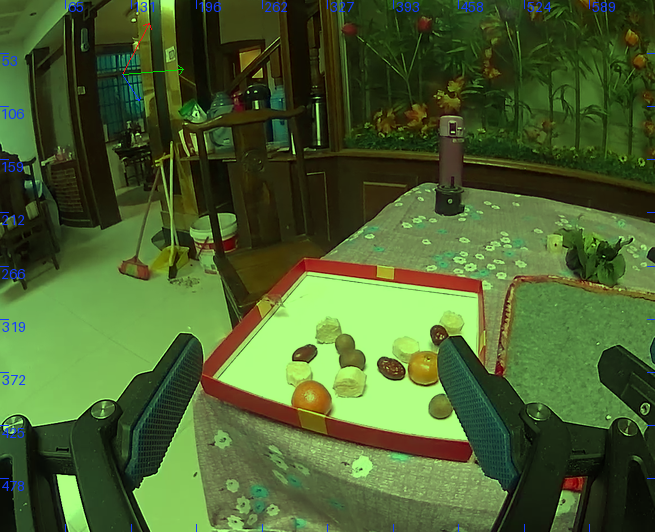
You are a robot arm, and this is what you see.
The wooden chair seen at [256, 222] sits 1.3m from the camera.
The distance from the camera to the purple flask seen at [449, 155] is 0.8m.
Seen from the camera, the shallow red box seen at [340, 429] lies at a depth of 0.3m.
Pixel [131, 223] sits 3.2m from the camera.
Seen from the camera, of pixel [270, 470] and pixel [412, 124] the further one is pixel [412, 124].
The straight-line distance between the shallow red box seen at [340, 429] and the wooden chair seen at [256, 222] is 1.1m.
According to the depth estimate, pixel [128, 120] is 4.4m from the camera.
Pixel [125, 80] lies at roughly 4.2m from the camera.
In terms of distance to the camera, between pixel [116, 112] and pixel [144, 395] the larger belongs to pixel [116, 112].
